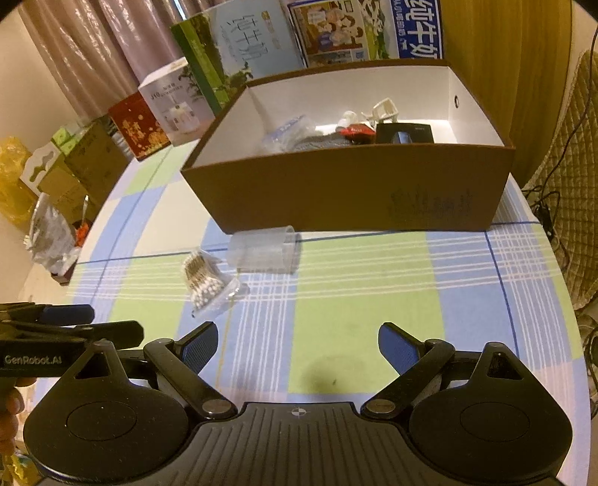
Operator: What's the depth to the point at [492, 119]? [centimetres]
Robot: approx. 21.3 centimetres
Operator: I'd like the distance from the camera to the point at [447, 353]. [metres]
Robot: approx. 0.080 metres
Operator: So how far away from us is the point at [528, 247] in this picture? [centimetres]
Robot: approx. 24.3 centimetres
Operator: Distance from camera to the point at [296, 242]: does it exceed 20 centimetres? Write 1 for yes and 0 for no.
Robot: 1
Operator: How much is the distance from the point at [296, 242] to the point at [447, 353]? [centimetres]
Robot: approx. 26.7 centimetres
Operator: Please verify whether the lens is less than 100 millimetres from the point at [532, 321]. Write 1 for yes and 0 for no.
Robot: 0
